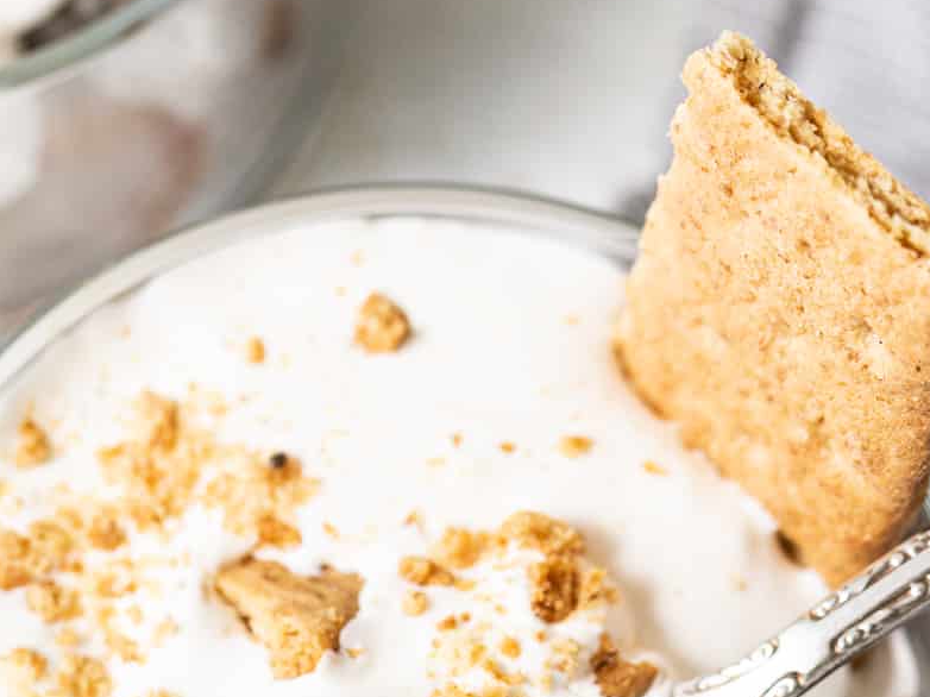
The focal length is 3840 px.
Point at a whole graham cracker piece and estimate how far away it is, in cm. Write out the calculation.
Position in the image: (800, 311)
Edges: (718, 41), (873, 554)
Size in the image = √((873 - 718)² + (554 - 41)²) = 536 px
Physical size ≈ 4.3 cm
Distance from the camera = focal length × physical size / size in the image = 3840 × 4.3 / 536 = 30.8 cm
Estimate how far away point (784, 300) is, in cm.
30.9
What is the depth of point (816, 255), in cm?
30.2
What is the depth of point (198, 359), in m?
0.341
